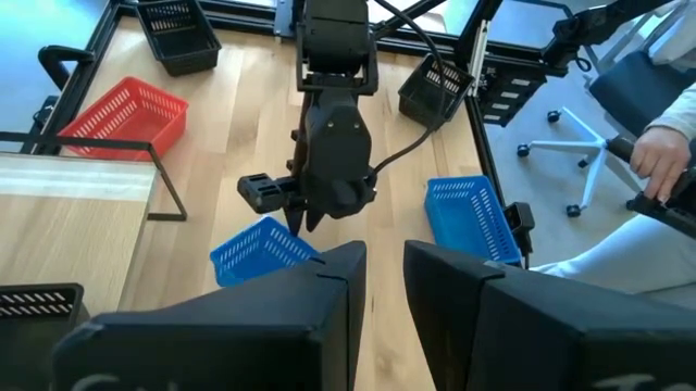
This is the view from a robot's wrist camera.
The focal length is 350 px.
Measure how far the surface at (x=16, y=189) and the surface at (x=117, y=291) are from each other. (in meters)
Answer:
about 0.155 m
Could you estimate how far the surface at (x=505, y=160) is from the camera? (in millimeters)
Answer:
about 1772 mm
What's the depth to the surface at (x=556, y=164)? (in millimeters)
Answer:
about 1814 mm
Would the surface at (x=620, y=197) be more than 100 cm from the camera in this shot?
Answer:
yes
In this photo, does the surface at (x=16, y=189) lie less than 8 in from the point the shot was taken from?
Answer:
no
